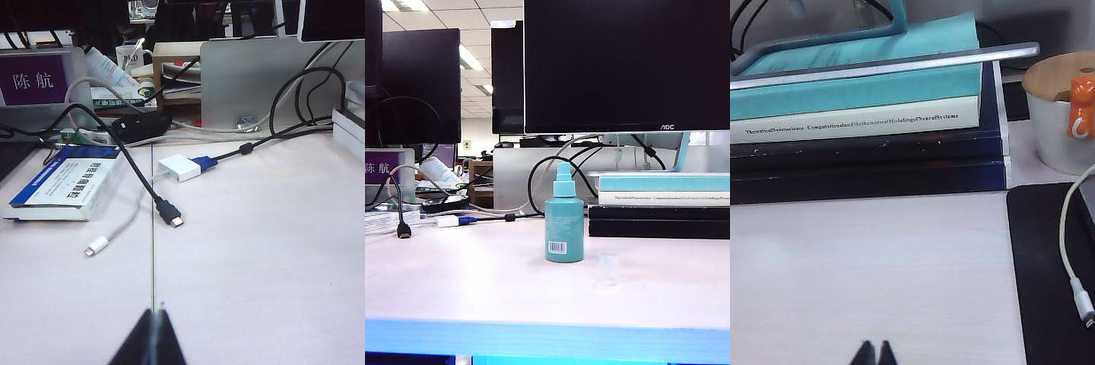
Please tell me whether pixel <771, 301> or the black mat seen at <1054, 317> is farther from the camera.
pixel <771, 301>
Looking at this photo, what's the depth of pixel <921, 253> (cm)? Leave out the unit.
30.6
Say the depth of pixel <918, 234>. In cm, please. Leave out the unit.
32.4
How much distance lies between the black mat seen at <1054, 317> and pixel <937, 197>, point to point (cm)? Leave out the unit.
15.4
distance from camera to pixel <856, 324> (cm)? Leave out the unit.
26.1
